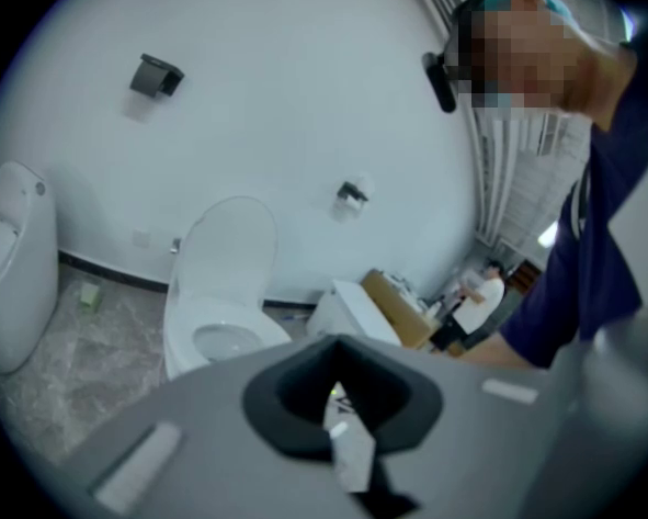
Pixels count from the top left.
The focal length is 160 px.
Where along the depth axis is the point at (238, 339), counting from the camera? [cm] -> 57.4 centimetres.
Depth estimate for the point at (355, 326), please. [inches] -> 37.4 inches.
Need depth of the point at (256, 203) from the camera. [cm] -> 52.6 centimetres.
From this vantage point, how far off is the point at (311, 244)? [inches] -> 43.0 inches.
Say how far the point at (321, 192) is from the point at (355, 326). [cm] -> 81.5 centimetres.
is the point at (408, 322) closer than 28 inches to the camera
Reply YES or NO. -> NO.
